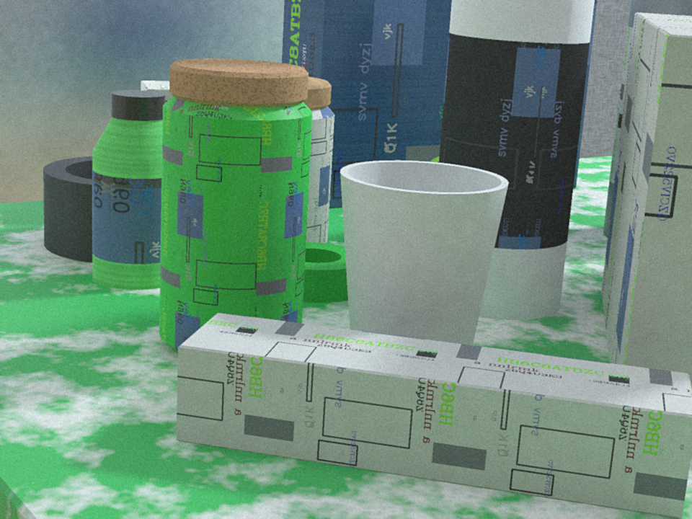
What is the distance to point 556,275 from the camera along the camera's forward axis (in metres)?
0.63

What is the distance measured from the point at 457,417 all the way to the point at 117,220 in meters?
0.28

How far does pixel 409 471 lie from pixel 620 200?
0.24 metres

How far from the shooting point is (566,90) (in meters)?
0.60

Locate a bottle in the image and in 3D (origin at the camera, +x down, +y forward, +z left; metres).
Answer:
(128, 193), at (-0.036, 0.624, 0.119)

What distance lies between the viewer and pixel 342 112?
2.794ft

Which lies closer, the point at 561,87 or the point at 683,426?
the point at 683,426

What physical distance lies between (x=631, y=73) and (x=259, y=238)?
246 mm

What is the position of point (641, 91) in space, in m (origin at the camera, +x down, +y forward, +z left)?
(-0.080, 0.546, -0.141)

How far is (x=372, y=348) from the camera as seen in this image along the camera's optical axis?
44.7cm

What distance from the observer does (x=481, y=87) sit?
0.60 metres

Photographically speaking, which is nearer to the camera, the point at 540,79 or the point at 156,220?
the point at 540,79

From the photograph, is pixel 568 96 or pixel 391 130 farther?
pixel 391 130

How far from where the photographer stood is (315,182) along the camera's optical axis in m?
0.71

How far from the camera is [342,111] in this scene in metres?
0.85

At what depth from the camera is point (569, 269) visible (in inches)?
28.95

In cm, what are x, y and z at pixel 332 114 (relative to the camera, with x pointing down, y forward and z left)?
(-9.1, 71.6, 0.8)

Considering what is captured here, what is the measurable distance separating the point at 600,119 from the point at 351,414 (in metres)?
3.96

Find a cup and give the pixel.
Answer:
(419, 246)
